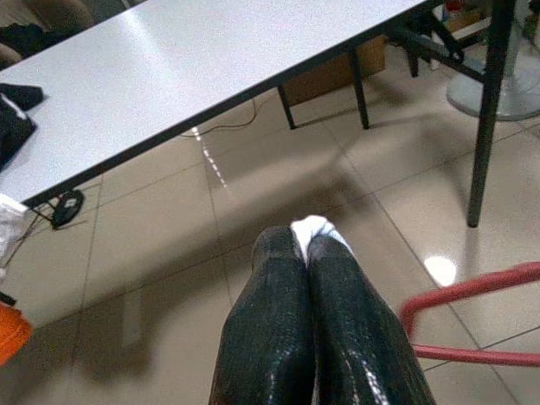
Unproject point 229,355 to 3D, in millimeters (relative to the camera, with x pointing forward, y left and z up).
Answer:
(60, 7, -26)

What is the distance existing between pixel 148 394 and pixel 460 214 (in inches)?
37.79

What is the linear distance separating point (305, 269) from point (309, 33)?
0.47 meters

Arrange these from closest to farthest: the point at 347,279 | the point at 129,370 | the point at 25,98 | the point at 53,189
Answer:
the point at 347,279, the point at 53,189, the point at 25,98, the point at 129,370

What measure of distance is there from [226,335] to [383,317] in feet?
0.10

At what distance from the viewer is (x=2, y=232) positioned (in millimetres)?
442

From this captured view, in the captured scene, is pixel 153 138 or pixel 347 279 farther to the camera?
pixel 153 138

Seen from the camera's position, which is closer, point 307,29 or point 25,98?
point 307,29

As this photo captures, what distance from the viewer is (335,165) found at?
1.22 meters

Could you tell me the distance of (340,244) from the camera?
3.29 inches

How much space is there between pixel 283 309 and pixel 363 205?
1.05 meters

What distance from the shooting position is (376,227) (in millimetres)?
1018

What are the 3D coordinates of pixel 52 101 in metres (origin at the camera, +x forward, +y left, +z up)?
(0.625, 0.388, 0.180)

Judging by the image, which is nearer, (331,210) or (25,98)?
(25,98)

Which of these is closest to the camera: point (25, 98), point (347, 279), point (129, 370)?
point (347, 279)

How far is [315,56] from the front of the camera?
0.44 m

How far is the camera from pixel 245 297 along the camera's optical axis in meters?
0.07

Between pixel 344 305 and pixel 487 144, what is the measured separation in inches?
33.14

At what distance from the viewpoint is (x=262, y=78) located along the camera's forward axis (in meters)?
0.44

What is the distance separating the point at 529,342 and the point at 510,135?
63.2 cm

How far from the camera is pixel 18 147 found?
0.53 m

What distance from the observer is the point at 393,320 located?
65 millimetres

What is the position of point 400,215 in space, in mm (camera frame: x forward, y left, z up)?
(1018, -379, -39)
